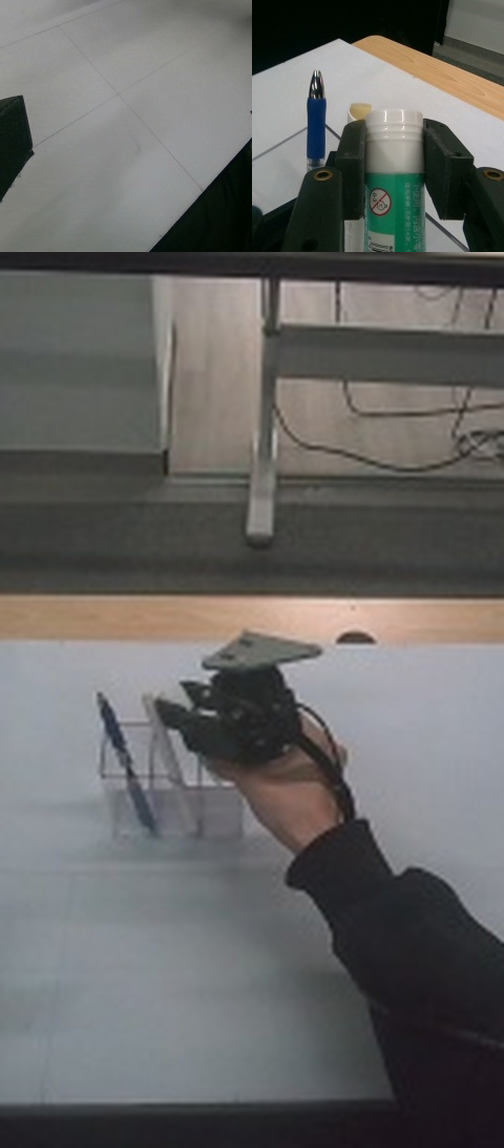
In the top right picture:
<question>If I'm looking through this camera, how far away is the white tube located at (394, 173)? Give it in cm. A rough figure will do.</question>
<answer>about 9 centimeters</answer>
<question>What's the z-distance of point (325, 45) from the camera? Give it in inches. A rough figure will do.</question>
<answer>about 18 inches</answer>
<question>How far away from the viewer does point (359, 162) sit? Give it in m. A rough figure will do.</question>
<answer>about 0.07 meters</answer>
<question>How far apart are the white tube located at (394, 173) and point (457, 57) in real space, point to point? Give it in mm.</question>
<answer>about 1764 millimeters</answer>
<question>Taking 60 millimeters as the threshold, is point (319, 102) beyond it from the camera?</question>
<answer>yes</answer>
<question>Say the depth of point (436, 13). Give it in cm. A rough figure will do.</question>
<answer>about 121 centimeters</answer>
